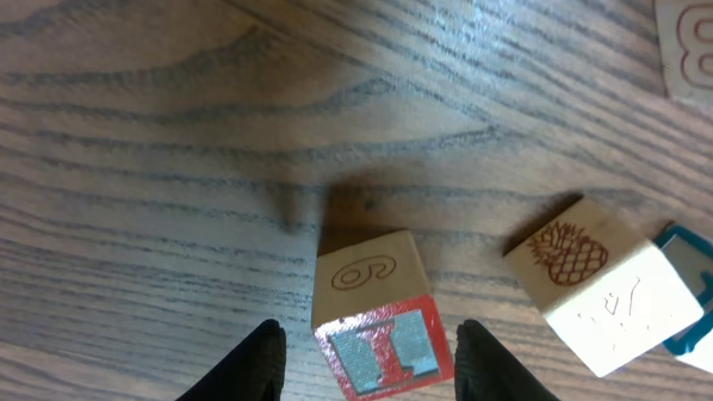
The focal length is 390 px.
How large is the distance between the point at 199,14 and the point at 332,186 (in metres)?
0.05

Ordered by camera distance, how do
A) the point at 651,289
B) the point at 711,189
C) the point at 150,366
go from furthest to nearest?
the point at 150,366 → the point at 711,189 → the point at 651,289

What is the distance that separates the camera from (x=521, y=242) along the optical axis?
0.12 metres

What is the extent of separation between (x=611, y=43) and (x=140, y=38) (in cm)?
11.5

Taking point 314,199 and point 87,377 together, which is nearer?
point 314,199

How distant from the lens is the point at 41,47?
9.2 centimetres

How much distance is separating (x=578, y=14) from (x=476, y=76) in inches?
1.10

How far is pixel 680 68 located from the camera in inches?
3.60

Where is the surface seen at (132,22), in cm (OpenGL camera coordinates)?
(-5.2, 4.1, -9.0)

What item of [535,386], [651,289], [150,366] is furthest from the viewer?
[150,366]

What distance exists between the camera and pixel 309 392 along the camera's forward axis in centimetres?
14.2

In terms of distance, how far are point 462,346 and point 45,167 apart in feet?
0.38

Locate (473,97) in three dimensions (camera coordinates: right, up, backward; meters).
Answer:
(0.030, 0.027, -0.100)

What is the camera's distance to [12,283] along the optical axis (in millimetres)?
118

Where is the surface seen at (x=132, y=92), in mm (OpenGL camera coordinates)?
(-55, 27, -97)

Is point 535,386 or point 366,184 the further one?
point 366,184

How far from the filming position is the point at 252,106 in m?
0.10

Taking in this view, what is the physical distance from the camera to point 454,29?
9.3 centimetres

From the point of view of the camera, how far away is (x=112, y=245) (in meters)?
0.11

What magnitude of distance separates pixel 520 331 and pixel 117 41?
147 mm

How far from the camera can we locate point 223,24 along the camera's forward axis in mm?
91

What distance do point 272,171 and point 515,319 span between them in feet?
0.31

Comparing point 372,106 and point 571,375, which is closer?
point 372,106
